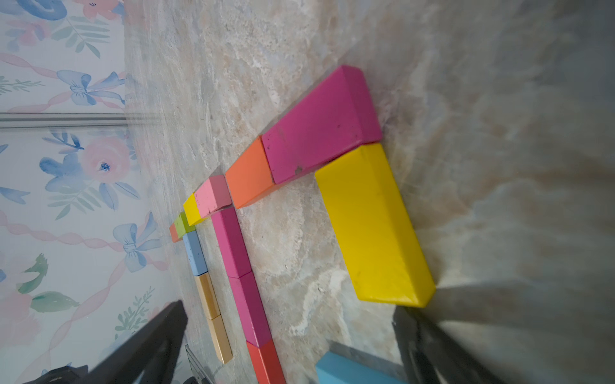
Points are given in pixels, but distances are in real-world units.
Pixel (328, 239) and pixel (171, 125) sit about 29.6 centimetres from each other.
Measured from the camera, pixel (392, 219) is 8.0 centimetres away.
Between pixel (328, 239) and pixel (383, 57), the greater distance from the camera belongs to pixel (328, 239).
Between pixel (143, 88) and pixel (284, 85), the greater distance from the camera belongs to pixel (143, 88).
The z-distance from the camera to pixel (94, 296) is 59.0 centimetres.
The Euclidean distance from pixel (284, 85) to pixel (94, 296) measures 78.5 centimetres.
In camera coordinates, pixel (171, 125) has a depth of 31.1 centimetres.
